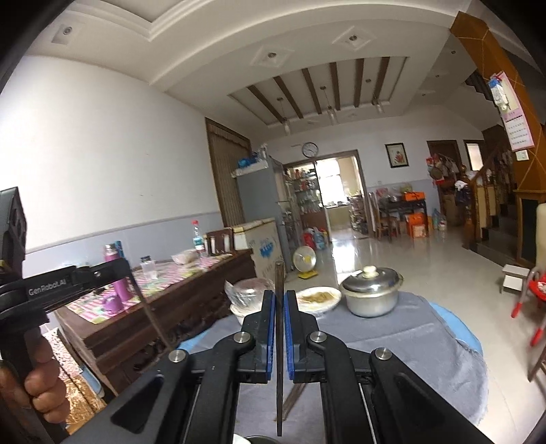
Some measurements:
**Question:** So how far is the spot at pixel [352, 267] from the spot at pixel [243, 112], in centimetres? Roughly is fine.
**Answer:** I get 300 centimetres.

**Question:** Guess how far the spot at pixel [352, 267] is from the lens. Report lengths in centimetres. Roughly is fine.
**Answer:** It's 286 centimetres away.

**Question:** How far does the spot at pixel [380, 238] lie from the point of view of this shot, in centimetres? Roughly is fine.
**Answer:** It's 401 centimetres away.

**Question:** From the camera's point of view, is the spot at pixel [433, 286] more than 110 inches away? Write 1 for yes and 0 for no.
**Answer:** 0

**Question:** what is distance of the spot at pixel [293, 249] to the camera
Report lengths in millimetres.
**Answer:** The spot at pixel [293, 249] sits about 3447 millimetres away.

